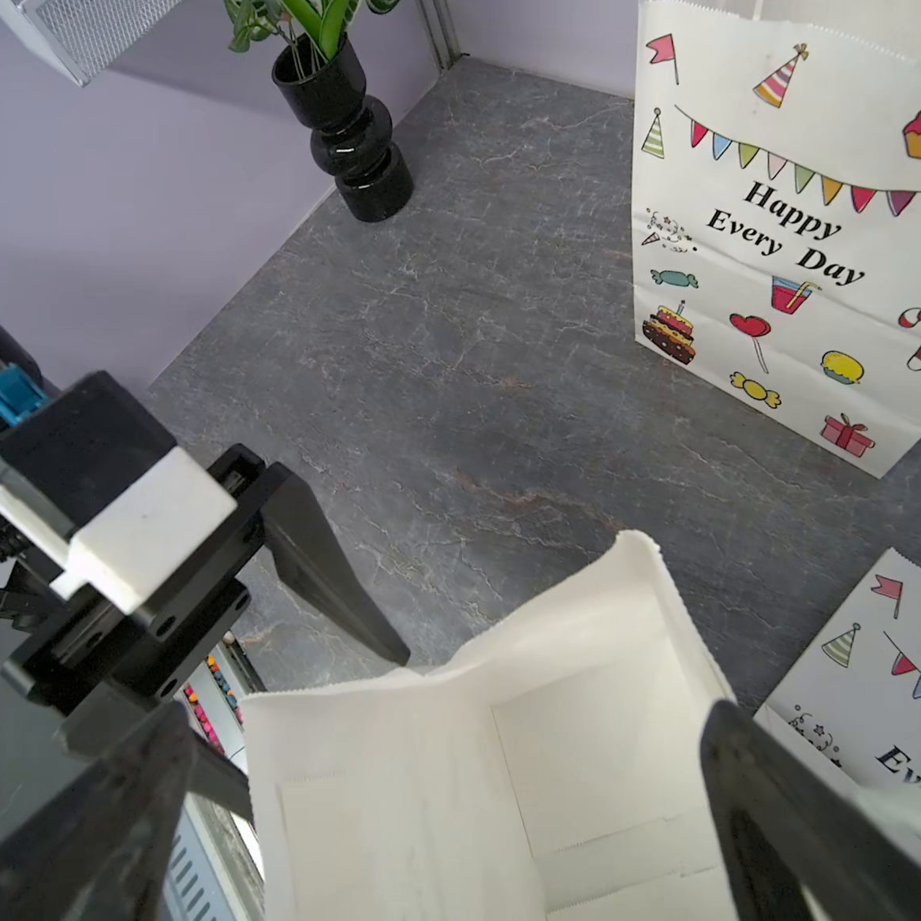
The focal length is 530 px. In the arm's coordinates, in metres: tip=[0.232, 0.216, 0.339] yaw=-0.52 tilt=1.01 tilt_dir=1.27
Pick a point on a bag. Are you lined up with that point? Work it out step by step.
Bag: at (902, 143)
Spot straight below the gripper: (593, 749)
Offset right in the picture ≈ 0.169 m
Offset up in the picture ≈ 0.204 m
Picture right, in the arm's axes = (cos(yaw), sin(yaw)) = (cos(-0.52), sin(-0.52)) = (0.868, -0.497)
Picture up, in the arm's axes = (-sin(yaw), cos(yaw)) = (0.497, 0.868)
Move = offset right · picture right + offset up · picture up = 0.169 · (0.868, -0.497) + 0.204 · (0.497, 0.868) = (0.248, 0.093) m
Target = tip + move = (0.232, 0.216) + (0.248, 0.093) = (0.480, 0.309) m
Distance to move = √(0.248² + 0.093²) = 0.265 m
Lined up (within 0.02 m)? 0.265 ≥ 0.02, so no
